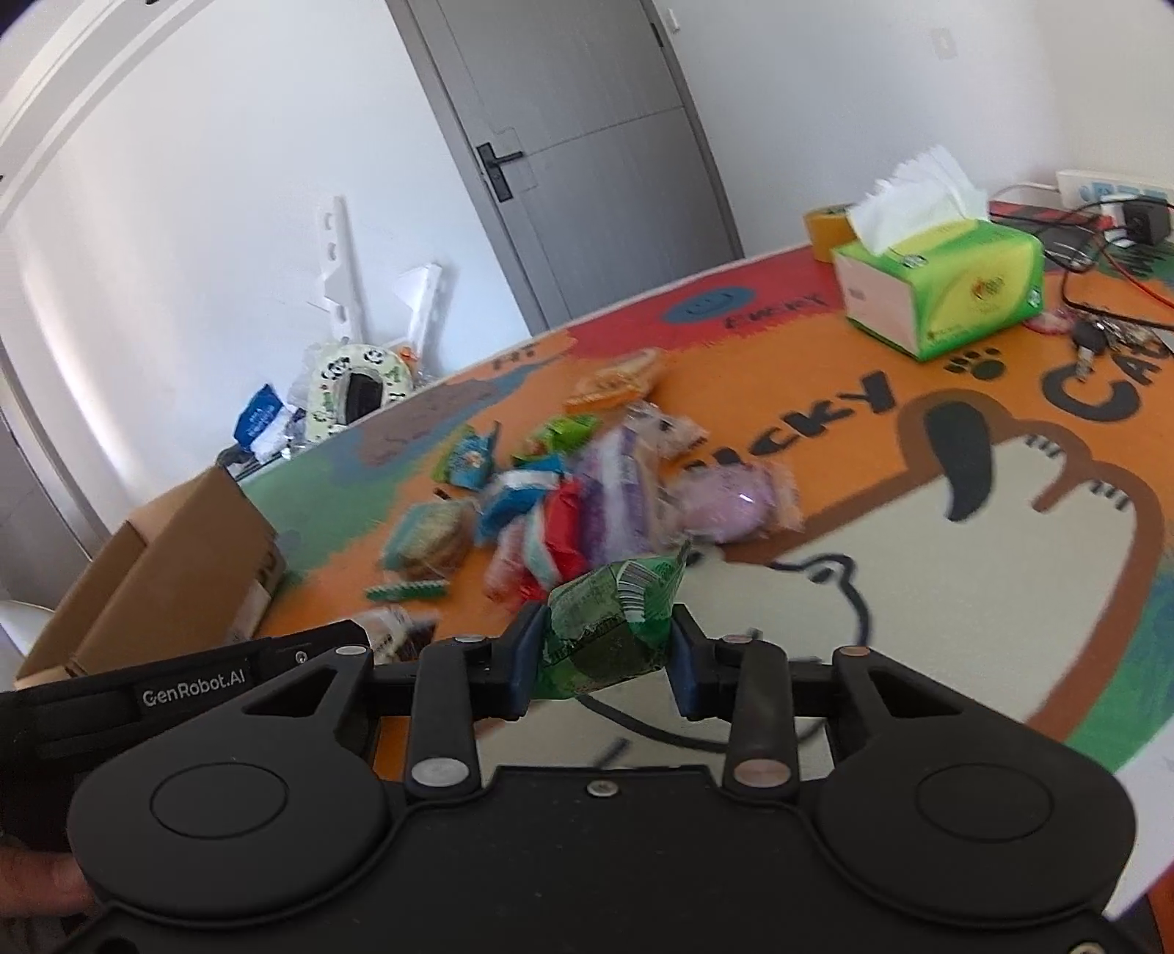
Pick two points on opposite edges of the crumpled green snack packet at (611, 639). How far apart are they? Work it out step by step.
Real size ≈ 2.7 cm
Edges: (590, 572), (625, 680)
Size in the image = √((625 - 590)² + (680 - 572)²) = 114 px
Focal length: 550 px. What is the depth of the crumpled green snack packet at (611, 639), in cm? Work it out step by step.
Distance from the camera = focal length · real size / size in the image = 550 · 2.7 / 114 = 13.0 cm
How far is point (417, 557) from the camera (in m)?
0.283
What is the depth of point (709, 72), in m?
1.358
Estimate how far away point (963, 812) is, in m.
0.043
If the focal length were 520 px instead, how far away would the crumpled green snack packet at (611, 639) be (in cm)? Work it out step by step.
Distance from the camera = focal length · real size / size in the image = 520 · 2.7 / 114 = 12.3 cm
